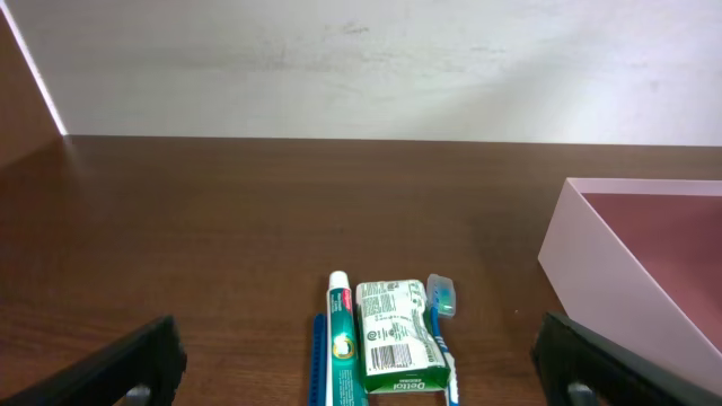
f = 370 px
> What is the green packet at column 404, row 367's position relative to the fingertips, in the tool frame? (Unit: cm) Leave out the unit. Use signs: + is right and down and forward.
(2.8, 12.5, 9.4)
> Identify whether the toothbrush is left or right of the gripper in the image.
right
> How far in front of the tool tip does the toothbrush sit along the gripper's pointing direction, ignoring sideways offset? (Unit: cm) Leave out the unit.
18.6
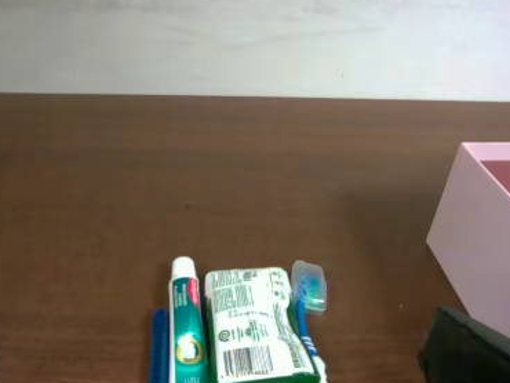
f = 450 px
> What is the green packet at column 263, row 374's position relative to the fingertips, in the tool frame? (Unit: cm) Leave out the unit. Use signs: + is right and down and forward.
(2.8, 12.4, 9.3)
> Identify whether the toothbrush is left or right of the gripper in the image.
right
> How far in front of the tool tip does the toothbrush sit along the gripper's pointing direction, ignoring sideways offset? (Unit: cm) Leave out the unit.
18.6
